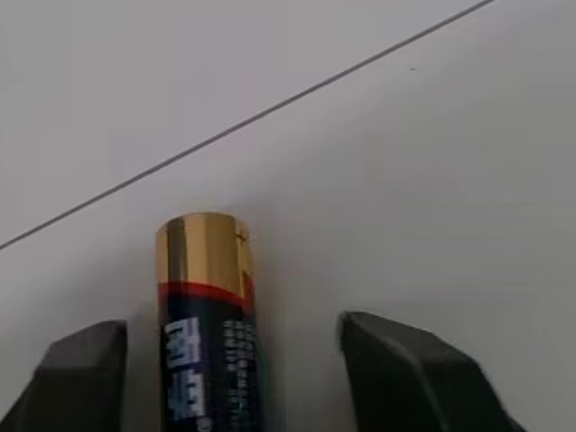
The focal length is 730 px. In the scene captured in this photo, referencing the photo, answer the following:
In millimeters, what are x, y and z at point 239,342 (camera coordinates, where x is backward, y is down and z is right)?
(-94, 17, -6)

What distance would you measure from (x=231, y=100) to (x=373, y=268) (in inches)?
1.54

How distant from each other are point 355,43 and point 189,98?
3.1 centimetres

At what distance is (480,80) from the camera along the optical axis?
0.129 m

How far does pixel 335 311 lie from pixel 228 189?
1.05 inches

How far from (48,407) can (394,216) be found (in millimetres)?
64

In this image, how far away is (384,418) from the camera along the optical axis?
8.3 centimetres

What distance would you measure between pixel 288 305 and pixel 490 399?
41 mm

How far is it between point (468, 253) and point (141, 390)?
0.052 m

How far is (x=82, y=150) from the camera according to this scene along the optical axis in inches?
4.79

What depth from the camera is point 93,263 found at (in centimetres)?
11.1

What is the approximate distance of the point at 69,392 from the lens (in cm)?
7.0

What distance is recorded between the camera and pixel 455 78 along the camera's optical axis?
5.07 inches

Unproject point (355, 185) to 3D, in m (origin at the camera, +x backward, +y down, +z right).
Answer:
(-0.118, -0.005, 0.010)

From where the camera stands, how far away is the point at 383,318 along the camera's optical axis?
0.097 metres

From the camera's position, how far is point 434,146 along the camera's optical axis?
0.400 feet

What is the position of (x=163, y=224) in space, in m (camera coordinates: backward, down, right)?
(-0.115, 0.001, -0.020)

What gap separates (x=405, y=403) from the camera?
7.7cm
